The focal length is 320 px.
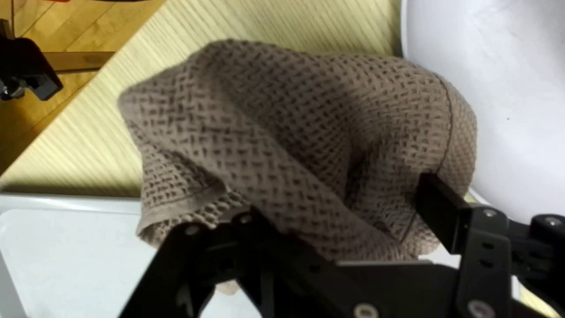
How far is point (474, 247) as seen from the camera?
3.55 inches

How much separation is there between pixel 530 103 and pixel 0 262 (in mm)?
413

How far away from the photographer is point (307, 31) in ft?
0.57

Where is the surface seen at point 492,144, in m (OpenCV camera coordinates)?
(0.108, -0.006, 0.168)

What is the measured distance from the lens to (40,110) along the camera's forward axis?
44.42 inches

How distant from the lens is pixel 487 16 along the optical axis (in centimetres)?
15.2

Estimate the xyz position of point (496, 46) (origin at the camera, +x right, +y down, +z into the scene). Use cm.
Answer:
(10.2, -5.3, 15.6)

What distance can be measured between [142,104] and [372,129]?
0.10 m

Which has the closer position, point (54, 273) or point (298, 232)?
point (298, 232)

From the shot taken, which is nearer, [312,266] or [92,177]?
[312,266]

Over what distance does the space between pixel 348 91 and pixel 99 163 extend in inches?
7.54

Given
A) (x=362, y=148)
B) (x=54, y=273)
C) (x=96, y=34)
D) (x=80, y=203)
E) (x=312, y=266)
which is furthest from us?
(x=96, y=34)

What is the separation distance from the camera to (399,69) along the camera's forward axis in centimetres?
14.3

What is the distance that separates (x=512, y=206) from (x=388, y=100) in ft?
0.31

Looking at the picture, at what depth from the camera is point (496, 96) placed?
0.16 meters

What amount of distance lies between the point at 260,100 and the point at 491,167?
0.424 ft

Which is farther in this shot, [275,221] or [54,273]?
[54,273]

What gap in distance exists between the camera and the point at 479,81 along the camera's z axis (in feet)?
0.53

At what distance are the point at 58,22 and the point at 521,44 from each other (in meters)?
1.25

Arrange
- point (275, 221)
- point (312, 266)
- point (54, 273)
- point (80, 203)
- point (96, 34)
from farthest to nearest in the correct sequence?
point (96, 34), point (54, 273), point (80, 203), point (275, 221), point (312, 266)

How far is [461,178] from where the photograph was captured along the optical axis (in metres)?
0.16

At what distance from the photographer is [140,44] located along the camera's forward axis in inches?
7.76

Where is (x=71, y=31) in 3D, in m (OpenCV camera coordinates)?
(-0.673, -0.391, 1.015)
